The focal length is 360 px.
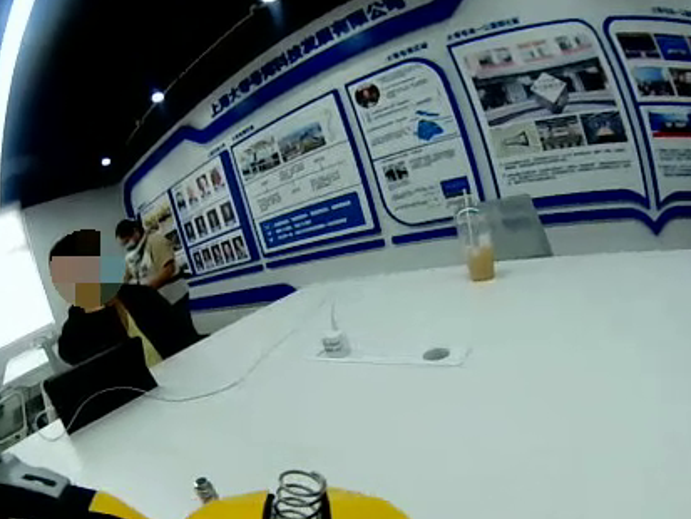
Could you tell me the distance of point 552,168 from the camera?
173.9 centimetres

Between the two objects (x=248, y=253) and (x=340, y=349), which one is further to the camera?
(x=248, y=253)

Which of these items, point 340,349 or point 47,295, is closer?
point 340,349

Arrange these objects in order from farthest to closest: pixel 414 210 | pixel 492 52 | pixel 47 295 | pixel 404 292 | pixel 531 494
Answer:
pixel 47 295
pixel 414 210
pixel 492 52
pixel 404 292
pixel 531 494

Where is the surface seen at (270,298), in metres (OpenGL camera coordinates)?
(-0.715, -0.369, -3.278)

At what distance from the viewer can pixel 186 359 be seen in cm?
76.9

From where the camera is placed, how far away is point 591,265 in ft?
2.37

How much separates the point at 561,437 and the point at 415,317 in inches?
17.17

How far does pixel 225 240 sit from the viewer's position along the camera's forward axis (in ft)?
11.05

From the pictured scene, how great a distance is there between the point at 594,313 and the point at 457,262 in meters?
1.79

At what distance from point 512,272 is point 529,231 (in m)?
0.86

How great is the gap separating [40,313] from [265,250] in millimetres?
3151

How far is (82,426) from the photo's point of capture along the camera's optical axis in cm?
48.1

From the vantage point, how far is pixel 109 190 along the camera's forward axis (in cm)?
425.4

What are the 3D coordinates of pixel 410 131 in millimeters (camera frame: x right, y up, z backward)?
(429, 829, -2136)

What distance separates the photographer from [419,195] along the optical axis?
224.4cm

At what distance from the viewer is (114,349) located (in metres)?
0.56
